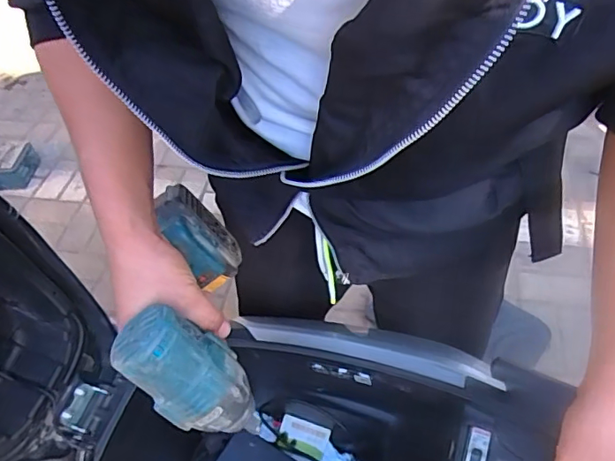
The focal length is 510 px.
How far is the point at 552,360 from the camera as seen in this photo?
1225 millimetres

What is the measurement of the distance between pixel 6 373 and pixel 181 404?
16.34 inches

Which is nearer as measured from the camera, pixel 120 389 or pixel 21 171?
pixel 120 389

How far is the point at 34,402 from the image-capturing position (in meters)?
0.66

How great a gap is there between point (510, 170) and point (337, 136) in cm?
21.0

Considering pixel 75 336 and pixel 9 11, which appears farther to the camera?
pixel 9 11

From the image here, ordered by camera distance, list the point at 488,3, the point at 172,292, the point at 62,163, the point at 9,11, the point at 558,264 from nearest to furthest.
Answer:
the point at 488,3, the point at 172,292, the point at 558,264, the point at 62,163, the point at 9,11

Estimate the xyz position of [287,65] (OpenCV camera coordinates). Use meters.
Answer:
(-0.013, -0.112, 0.350)

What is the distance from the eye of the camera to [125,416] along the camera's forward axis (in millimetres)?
666

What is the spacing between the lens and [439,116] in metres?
0.24

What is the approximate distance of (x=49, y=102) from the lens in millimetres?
1985

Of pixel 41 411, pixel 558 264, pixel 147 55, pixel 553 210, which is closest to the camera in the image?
pixel 147 55

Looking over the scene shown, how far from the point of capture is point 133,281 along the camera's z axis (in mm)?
404

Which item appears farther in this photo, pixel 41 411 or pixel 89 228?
pixel 89 228

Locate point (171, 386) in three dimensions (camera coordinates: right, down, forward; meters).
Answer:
(-0.097, 0.112, 0.371)

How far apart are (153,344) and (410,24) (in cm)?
27.0

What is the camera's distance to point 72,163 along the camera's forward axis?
1798 millimetres

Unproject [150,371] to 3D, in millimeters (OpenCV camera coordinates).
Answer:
(-110, 99, 363)

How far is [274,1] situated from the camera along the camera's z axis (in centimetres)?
26.7

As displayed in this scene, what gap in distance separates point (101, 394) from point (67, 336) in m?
0.09

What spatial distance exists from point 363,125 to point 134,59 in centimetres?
13.0

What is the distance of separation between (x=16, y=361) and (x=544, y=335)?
113.0cm

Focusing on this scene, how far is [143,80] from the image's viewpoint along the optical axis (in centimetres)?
28.8
